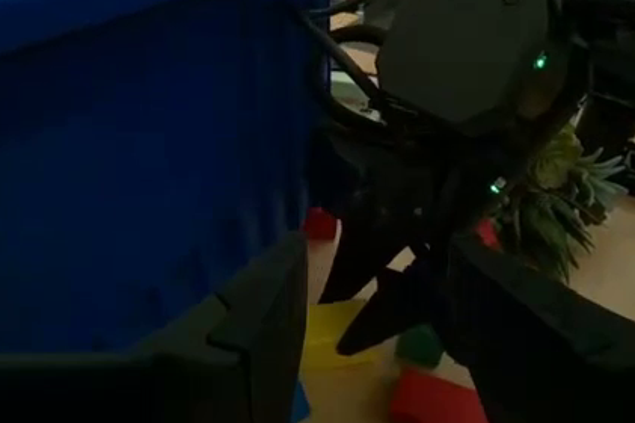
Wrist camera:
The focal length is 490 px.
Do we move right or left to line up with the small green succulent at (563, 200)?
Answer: right
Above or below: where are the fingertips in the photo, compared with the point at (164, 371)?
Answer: above
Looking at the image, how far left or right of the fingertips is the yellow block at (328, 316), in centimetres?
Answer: left by 1.6
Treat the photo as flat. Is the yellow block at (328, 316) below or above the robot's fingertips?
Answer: below
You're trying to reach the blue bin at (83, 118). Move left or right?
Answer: left
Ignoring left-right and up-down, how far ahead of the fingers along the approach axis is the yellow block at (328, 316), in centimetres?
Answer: 16.7
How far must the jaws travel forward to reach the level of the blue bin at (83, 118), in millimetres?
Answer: 55
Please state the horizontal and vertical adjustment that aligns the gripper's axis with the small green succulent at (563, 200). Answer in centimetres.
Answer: right by 17.2, down by 10.3
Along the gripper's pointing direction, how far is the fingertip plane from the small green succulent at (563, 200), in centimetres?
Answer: 26.6
